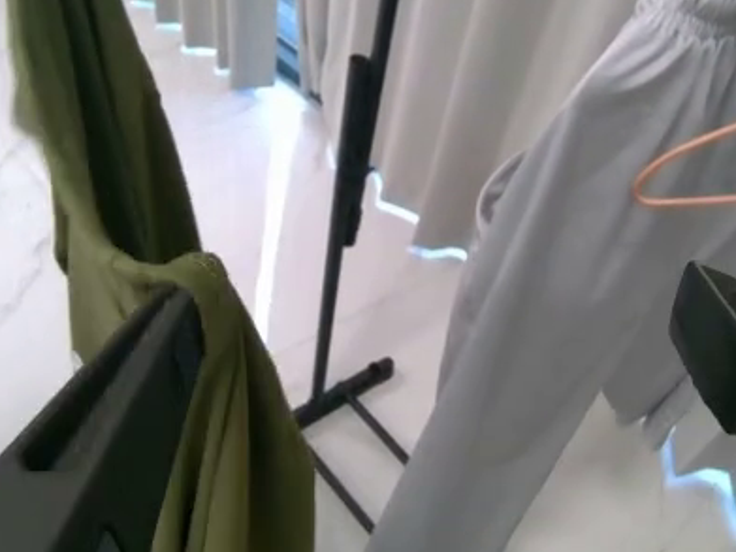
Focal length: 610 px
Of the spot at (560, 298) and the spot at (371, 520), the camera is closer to the spot at (560, 298).
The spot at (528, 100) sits 130.3cm from the camera.
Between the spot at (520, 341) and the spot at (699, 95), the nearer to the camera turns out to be the spot at (699, 95).
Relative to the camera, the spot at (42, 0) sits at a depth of 32.4cm.
